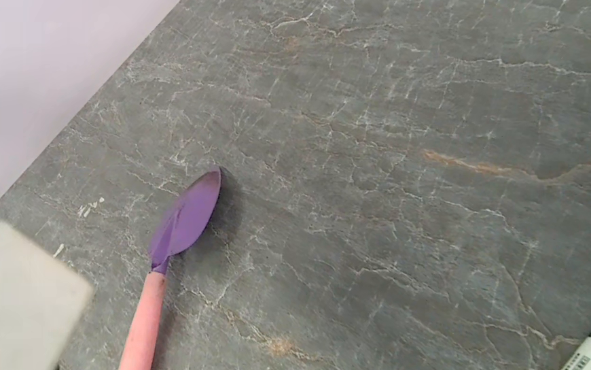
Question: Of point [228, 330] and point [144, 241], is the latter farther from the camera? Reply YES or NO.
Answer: YES.

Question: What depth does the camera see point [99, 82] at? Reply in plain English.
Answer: It's roughly 58.7 cm from the lens.

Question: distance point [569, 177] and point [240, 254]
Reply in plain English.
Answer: Around 21.2 cm.

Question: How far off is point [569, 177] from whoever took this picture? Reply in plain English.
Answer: Estimated at 32.1 cm.

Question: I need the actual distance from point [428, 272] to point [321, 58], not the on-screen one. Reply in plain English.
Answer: Straight line: 20.8 cm.

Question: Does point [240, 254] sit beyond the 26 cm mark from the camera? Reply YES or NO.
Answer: YES.

